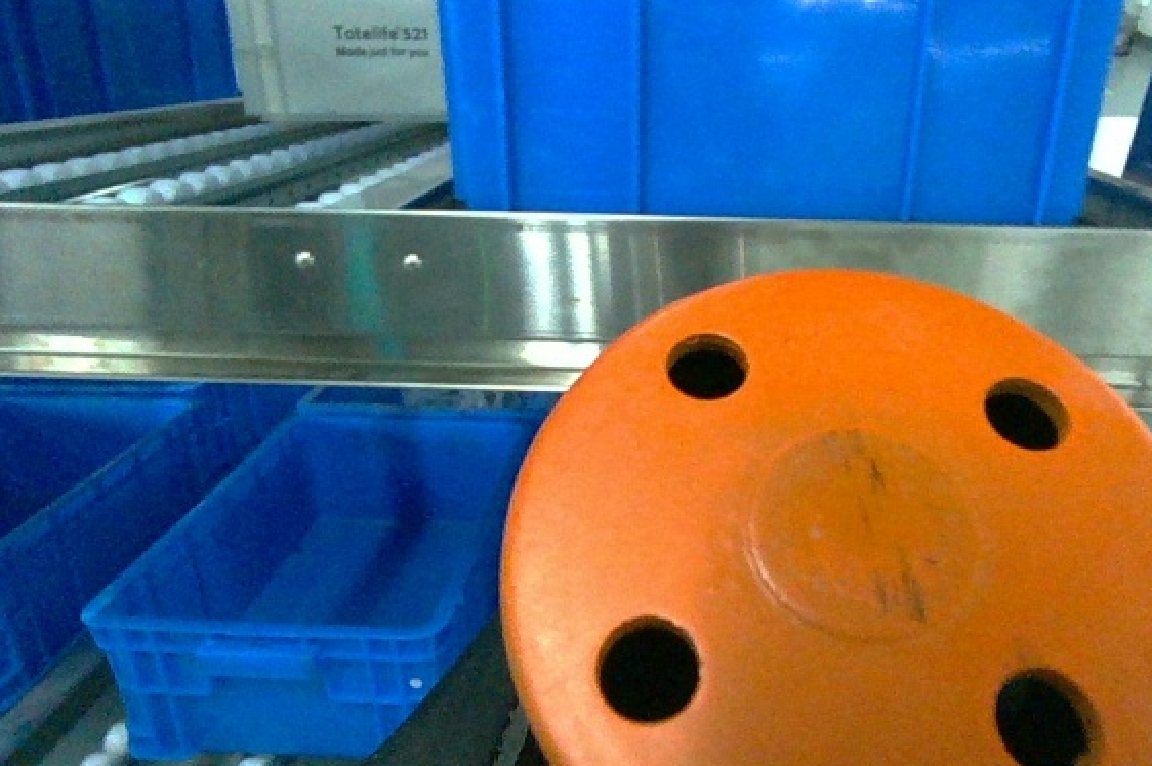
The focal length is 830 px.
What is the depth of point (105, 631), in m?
0.706
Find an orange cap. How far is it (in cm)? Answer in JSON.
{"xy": [857, 570], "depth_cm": 7.6}
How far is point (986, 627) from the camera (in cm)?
7.4
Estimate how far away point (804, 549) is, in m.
0.077
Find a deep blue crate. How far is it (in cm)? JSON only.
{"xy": [734, 37], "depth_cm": 38.6}
